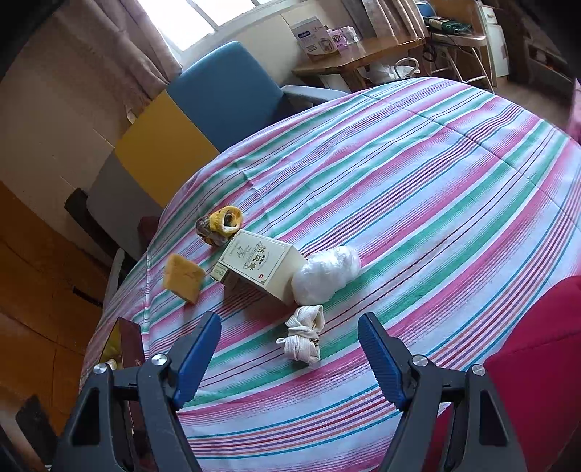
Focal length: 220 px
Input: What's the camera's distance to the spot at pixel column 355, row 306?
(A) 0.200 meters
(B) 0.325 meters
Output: A
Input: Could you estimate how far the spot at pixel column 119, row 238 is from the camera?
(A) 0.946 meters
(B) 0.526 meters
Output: A
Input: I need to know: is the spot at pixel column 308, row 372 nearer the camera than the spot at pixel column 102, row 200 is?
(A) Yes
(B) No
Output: A
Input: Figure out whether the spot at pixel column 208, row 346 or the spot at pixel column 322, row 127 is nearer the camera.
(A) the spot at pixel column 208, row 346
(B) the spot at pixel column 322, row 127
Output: A
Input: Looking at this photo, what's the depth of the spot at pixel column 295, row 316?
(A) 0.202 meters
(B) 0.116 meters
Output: A
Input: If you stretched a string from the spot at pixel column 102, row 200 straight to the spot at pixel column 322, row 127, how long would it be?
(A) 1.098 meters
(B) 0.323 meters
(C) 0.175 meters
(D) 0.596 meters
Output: A
